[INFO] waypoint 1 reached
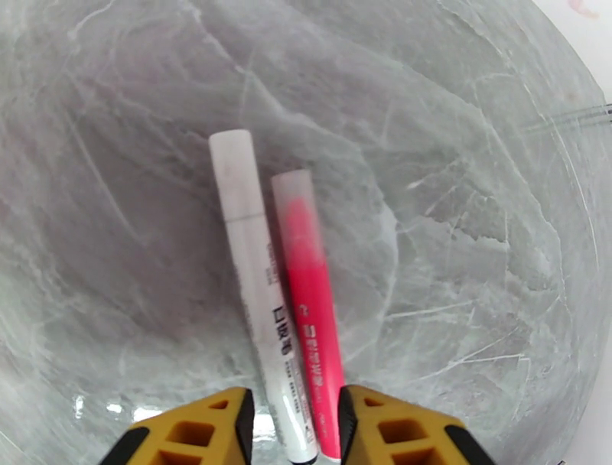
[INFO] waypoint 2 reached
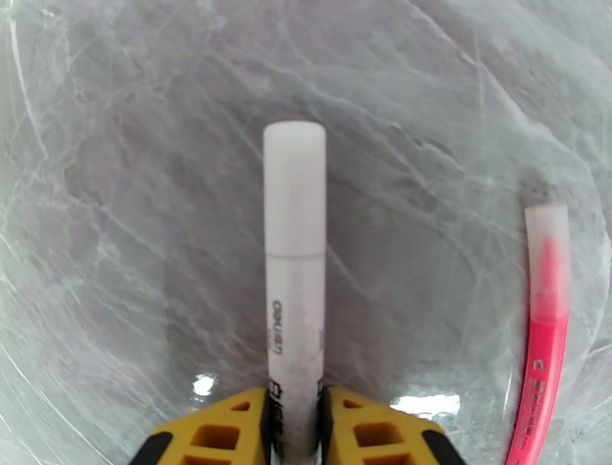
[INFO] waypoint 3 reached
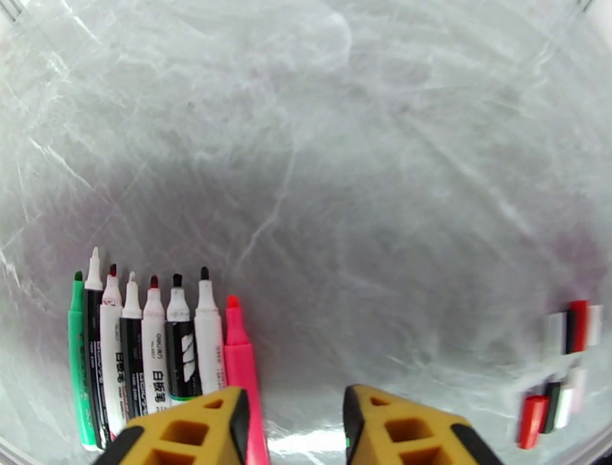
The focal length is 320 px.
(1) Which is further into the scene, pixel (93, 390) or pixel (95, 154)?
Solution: pixel (95, 154)
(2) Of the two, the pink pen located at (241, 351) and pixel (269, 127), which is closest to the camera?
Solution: the pink pen located at (241, 351)
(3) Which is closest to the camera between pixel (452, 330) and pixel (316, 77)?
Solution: pixel (452, 330)
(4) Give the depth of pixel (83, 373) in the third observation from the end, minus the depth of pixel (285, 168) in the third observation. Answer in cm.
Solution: -8.6 cm
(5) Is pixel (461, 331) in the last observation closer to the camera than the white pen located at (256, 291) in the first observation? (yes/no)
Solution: no
